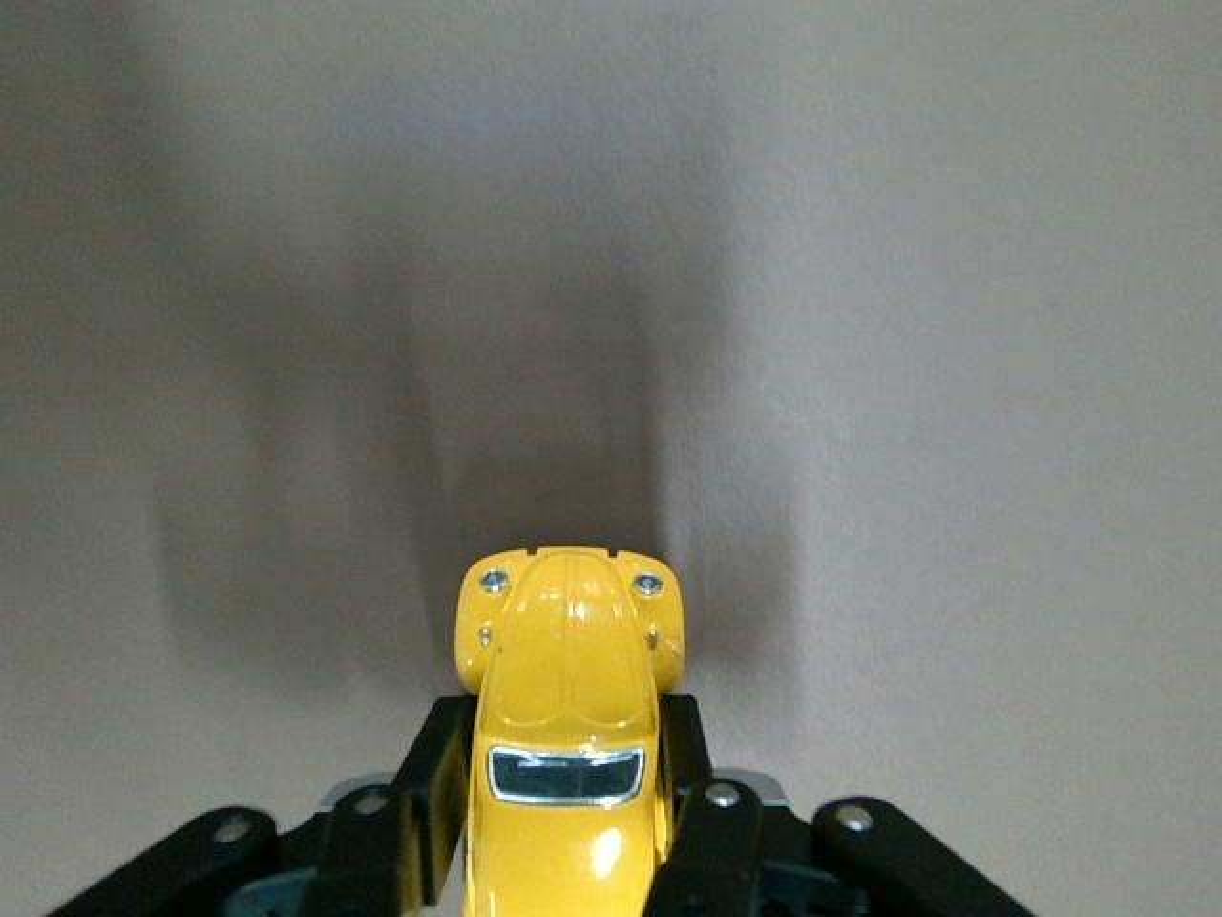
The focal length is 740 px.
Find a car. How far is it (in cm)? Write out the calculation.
Position in the image: (566, 631)
Edge pixels: (474, 731), (659, 731)
Size in the image = 659 - 474 = 185 px
Physical size ≈ 3.4 cm
Distance = focal length * physical size / size in the image = 740 * 3.4 / 185 = 13.6 cm
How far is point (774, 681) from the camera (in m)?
0.168
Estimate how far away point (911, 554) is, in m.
0.163
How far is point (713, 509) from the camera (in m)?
0.162
